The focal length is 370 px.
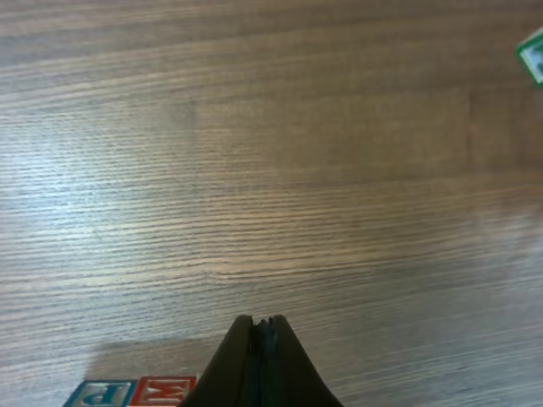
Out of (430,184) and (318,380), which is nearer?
(318,380)

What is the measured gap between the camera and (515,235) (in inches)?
8.96

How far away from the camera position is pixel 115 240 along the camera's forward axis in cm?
19.4

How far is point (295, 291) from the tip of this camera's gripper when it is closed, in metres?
0.115

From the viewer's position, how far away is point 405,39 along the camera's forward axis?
218 mm

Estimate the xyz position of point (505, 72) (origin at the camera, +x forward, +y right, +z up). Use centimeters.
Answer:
(22.7, 14.4, 8.1)

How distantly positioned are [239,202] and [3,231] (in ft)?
0.403

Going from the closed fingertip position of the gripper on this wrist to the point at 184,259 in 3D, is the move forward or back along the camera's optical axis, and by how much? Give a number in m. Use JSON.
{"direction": "forward", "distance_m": 0.104}

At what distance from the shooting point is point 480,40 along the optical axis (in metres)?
0.225

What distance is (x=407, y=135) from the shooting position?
21.8 cm

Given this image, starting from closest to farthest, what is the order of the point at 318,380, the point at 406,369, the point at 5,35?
the point at 318,380
the point at 5,35
the point at 406,369

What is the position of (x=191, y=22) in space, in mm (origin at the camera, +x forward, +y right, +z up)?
(200, -44, 100)

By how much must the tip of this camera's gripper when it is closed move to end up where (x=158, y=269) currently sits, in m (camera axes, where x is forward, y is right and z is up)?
(0.102, -0.058, -0.002)

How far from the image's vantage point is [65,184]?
0.191 m

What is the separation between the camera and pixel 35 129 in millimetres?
189

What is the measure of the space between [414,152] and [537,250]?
0.102 m

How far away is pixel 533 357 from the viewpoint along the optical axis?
22.9 centimetres

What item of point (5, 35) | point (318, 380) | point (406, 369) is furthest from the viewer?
point (406, 369)

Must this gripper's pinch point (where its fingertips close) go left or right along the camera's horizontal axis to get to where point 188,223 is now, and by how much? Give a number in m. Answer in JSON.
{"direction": "left", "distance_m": 0.043}

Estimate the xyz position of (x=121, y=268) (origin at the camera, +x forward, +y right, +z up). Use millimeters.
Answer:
(195, -80, -35)

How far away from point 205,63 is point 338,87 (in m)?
0.076

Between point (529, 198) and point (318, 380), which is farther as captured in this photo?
point (529, 198)

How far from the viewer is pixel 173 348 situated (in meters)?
0.198

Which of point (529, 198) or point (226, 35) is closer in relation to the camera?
point (226, 35)

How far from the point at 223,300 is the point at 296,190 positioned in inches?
2.89

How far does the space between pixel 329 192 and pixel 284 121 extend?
0.157ft

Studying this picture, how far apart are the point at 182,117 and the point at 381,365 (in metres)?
0.182
